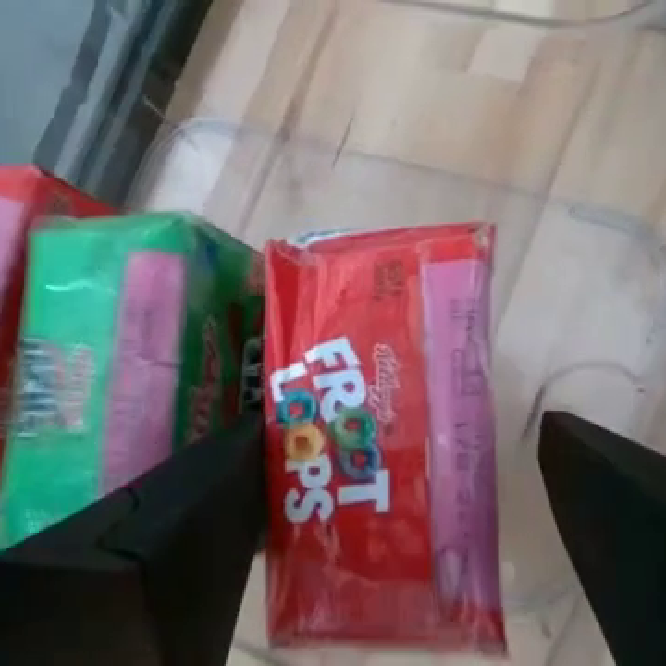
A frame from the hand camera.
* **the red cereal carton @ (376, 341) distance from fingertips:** 0.024 meters
